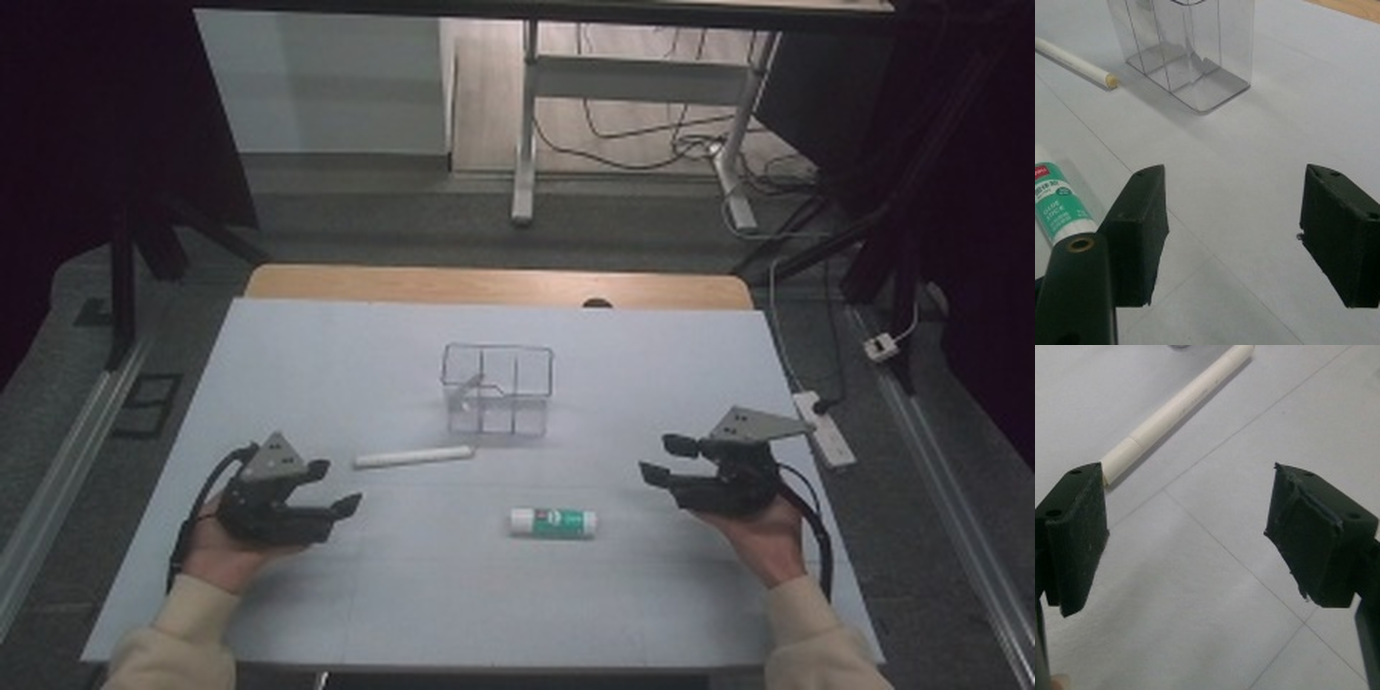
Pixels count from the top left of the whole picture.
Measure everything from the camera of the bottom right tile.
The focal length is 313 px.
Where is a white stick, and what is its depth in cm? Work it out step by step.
Location: (1179, 406)
Endpoints: (1168, 403), (1183, 420)
Size in pixels = √((1183 − 1168)² + (420 − 403)²) = 23 px
Real size ≈ 1.3 cm
Depth = focal length × real size / size in pixels = 313 × 1.3 / 23 = 17.7 cm
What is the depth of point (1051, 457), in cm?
17.3
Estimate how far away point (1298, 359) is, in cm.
21.7
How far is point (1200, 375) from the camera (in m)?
0.19
